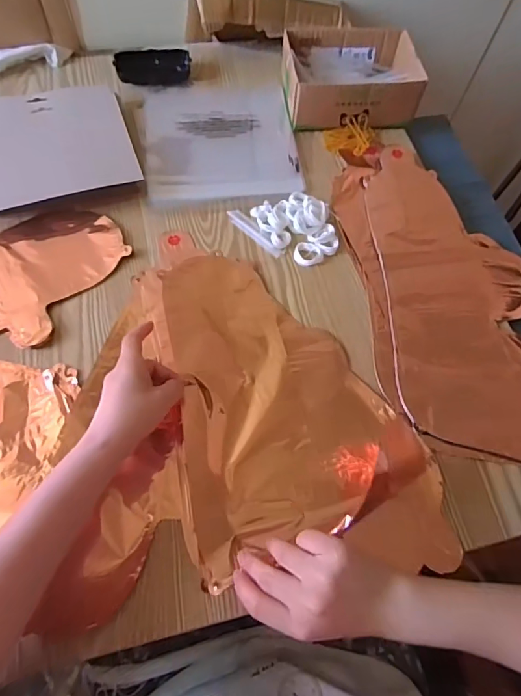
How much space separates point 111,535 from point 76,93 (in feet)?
1.858

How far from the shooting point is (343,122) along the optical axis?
2.110 feet

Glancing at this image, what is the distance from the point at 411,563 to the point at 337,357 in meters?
0.214

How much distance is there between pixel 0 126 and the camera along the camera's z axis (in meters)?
0.578

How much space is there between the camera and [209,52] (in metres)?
0.719

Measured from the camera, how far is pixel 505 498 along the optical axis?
451 mm

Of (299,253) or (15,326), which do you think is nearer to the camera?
(15,326)

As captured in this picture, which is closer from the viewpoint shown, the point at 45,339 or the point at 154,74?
the point at 45,339

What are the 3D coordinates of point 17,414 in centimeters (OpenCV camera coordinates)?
(-24.5, 6.7, 45.0)

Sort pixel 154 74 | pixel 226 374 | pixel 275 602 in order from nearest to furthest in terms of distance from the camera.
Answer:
1. pixel 275 602
2. pixel 226 374
3. pixel 154 74

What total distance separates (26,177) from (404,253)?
48.4 centimetres

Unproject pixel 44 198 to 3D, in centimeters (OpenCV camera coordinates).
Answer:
(-27.3, -18.9, 56.4)

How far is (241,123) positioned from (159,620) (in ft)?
2.013

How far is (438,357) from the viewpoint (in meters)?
0.505

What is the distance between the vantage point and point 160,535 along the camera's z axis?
415 millimetres

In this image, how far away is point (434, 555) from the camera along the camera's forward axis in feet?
1.377

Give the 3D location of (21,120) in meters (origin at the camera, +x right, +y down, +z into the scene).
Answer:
(-0.312, -0.298, 0.584)

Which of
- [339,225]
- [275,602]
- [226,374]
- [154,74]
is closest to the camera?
[275,602]

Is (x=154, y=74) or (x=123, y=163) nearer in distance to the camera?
(x=123, y=163)

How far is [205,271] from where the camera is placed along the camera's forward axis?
526 millimetres

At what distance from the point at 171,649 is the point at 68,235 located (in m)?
0.505

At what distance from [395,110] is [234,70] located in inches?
10.61

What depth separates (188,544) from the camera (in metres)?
0.412
